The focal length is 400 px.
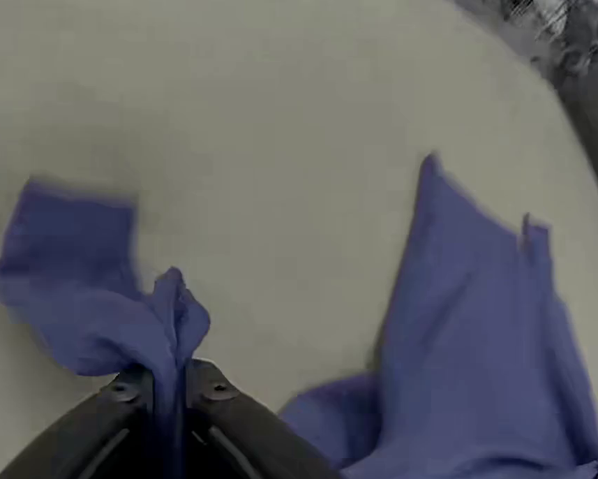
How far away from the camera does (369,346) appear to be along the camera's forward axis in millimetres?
345

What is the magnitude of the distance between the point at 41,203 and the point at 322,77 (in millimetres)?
367

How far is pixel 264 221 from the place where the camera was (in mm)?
333

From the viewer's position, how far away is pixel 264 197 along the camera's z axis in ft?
1.127

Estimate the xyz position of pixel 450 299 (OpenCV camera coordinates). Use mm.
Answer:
(119, 47, 302)

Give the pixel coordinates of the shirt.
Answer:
(116, 294)

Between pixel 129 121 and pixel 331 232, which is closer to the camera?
pixel 129 121

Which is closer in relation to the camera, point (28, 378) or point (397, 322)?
point (28, 378)

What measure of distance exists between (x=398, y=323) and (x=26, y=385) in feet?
1.014

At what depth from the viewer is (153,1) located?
37.6 centimetres

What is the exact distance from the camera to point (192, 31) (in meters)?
0.386

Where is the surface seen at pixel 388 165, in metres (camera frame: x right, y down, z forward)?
(0.107, -0.082, 0.460)

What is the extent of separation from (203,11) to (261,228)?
0.282 meters

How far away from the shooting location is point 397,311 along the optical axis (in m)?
0.376

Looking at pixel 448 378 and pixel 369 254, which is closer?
pixel 448 378

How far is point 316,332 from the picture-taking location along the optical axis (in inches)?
12.63

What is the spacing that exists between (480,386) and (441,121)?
1.398 feet

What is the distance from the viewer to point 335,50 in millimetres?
516
